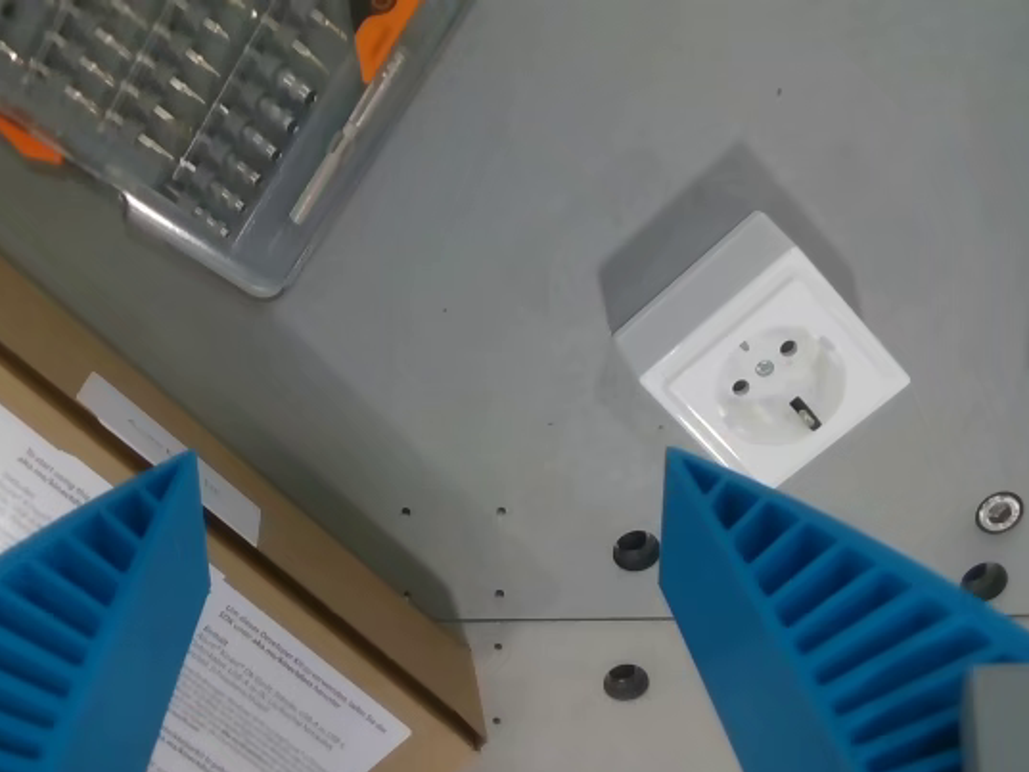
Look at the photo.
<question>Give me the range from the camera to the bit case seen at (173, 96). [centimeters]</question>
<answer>roughly 35.6 centimeters</answer>
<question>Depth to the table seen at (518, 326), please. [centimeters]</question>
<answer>roughly 40.6 centimeters</answer>
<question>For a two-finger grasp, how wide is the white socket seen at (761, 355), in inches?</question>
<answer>roughly 2.4 inches</answer>
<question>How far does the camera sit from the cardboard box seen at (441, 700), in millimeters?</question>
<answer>roughly 407 millimeters</answer>
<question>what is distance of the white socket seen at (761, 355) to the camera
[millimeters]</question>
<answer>roughly 371 millimeters</answer>
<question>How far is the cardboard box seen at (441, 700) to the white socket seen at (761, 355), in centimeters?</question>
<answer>roughly 16.0 centimeters</answer>
